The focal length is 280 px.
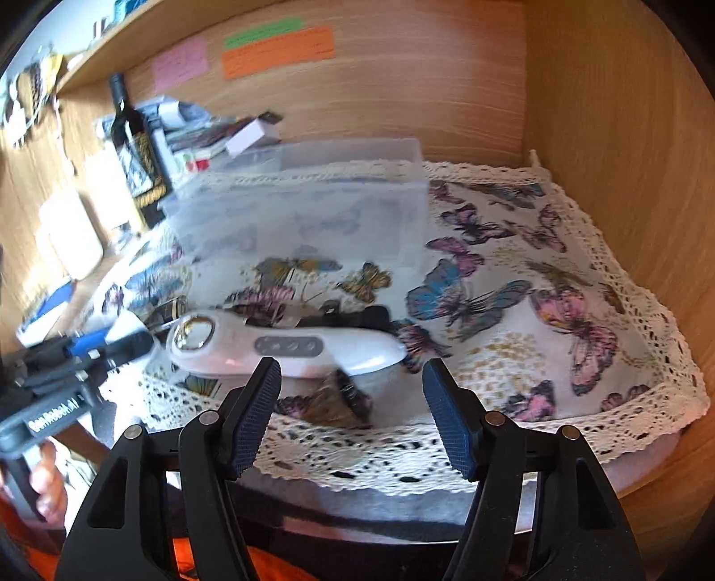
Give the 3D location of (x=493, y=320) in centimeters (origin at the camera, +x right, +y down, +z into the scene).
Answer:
(8.7, 1.5, 15.2)

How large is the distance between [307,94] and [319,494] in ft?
1.657

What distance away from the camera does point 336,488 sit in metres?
0.104

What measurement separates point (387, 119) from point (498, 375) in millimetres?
418

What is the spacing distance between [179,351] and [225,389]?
38 mm

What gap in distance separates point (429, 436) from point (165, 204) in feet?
0.942

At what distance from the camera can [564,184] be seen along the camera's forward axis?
0.247m

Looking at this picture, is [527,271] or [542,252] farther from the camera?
[542,252]

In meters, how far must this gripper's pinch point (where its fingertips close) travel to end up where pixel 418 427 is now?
0.041

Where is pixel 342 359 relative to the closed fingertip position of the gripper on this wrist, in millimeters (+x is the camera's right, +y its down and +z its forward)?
(-5, -2, 20)

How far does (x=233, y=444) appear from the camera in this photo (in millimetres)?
62

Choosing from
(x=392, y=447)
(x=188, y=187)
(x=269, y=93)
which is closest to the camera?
(x=392, y=447)

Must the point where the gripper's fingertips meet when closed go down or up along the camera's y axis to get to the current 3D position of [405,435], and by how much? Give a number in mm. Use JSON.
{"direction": "down", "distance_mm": 28}

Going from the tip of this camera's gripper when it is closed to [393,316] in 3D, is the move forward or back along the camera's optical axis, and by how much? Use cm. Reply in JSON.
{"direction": "forward", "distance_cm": 5.9}

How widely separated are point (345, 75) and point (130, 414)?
502 mm

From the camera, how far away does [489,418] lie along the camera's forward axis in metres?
0.068

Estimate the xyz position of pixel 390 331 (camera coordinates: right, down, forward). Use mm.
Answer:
(25, 22, 174)

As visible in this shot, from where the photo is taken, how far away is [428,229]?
0.261m

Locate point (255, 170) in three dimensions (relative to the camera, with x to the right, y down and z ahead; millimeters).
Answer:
(-144, -191, 369)

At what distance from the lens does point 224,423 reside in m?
0.069

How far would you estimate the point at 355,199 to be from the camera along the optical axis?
191 millimetres

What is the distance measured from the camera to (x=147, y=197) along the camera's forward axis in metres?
0.324

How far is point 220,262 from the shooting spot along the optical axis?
10.01 inches

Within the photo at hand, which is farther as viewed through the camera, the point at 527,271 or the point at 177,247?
the point at 177,247

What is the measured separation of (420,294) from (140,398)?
0.223 metres

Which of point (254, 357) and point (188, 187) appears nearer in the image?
point (254, 357)

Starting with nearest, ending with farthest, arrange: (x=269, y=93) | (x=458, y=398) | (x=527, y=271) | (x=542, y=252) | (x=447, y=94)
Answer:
(x=458, y=398) → (x=527, y=271) → (x=542, y=252) → (x=447, y=94) → (x=269, y=93)
